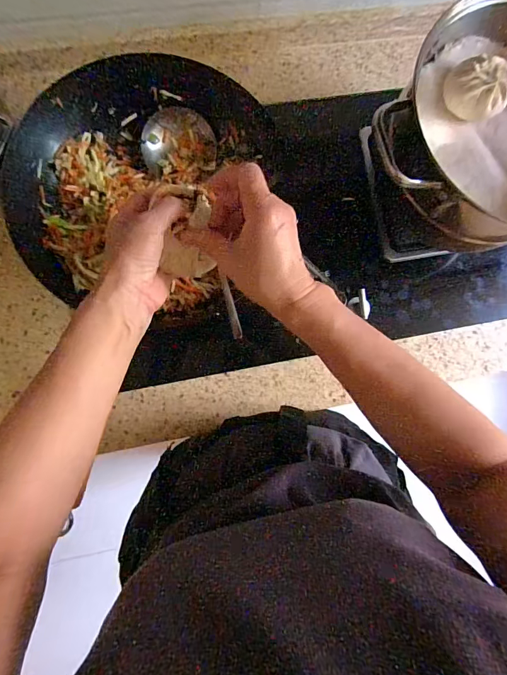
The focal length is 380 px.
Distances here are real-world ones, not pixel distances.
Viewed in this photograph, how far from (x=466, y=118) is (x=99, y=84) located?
1.445 ft

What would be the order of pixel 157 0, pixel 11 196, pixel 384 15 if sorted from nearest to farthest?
pixel 11 196
pixel 157 0
pixel 384 15

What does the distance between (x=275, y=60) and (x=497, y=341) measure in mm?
576

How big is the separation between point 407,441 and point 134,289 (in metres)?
0.264

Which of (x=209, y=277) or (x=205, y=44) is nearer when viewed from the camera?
(x=209, y=277)

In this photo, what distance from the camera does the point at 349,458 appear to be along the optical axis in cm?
40.6

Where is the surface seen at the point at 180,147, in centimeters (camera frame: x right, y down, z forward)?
(-9.7, -25.2, 50.0)

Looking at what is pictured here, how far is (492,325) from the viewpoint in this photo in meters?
0.603

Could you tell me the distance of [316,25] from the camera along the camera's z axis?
57.2cm

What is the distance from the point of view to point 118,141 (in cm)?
49.2

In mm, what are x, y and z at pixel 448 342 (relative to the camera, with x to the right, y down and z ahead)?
(313, 8, 598)

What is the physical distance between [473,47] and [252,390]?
0.529 m

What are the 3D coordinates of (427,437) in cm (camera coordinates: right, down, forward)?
(14.2, 8.1, 30.6)

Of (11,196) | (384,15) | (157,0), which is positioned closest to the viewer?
(11,196)

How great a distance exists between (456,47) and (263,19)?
0.283 metres

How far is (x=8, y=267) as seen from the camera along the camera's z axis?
548 mm

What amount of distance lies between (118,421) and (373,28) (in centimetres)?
73.1

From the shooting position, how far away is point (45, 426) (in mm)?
289

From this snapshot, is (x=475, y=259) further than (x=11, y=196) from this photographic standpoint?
Yes

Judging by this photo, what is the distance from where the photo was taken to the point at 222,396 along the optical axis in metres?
0.575

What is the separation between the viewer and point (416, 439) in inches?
12.28

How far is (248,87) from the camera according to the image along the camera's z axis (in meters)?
0.599

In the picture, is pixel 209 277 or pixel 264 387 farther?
pixel 264 387
